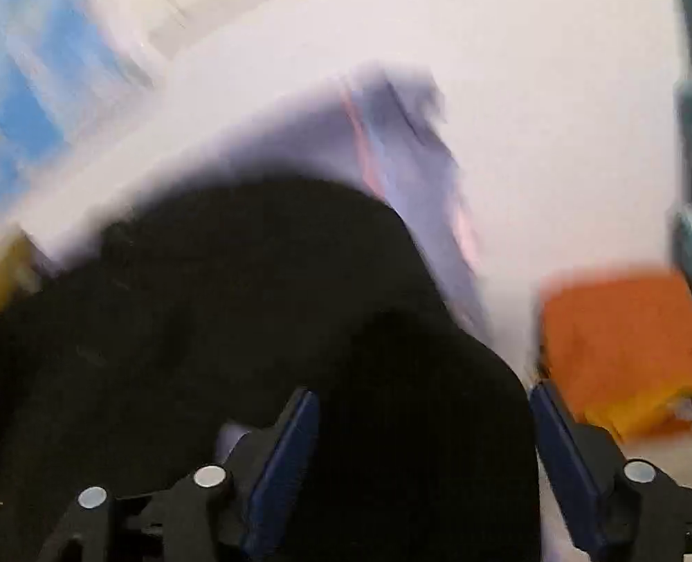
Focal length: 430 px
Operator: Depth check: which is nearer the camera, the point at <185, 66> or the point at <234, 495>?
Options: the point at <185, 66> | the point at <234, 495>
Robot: the point at <234, 495>
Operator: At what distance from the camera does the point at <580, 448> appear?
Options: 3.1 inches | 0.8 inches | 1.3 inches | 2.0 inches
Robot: 3.1 inches
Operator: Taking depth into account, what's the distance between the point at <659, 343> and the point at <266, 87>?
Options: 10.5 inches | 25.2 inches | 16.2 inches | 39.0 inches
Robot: 25.2 inches
